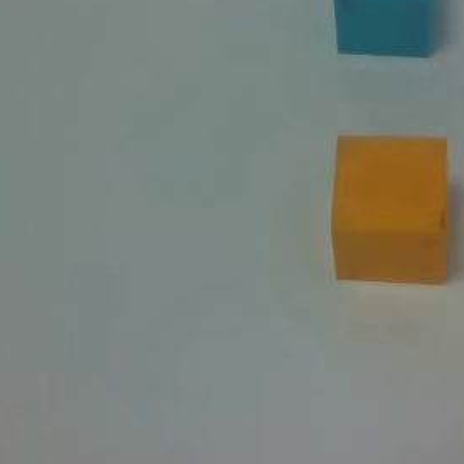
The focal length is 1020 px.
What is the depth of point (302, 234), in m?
0.388
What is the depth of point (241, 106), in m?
0.429
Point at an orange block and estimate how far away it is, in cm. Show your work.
Location: (389, 220)
Endpoints: (388, 281), (392, 139)
Size in the image = sqrt((392 - 388)**2 + (281 - 139)**2) = 142 px
Physical size ~ 5.1 cm
Depth = focal length * physical size / size in the image = 1020 * 5.1 / 142 = 36.6 cm
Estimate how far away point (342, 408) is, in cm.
34.6
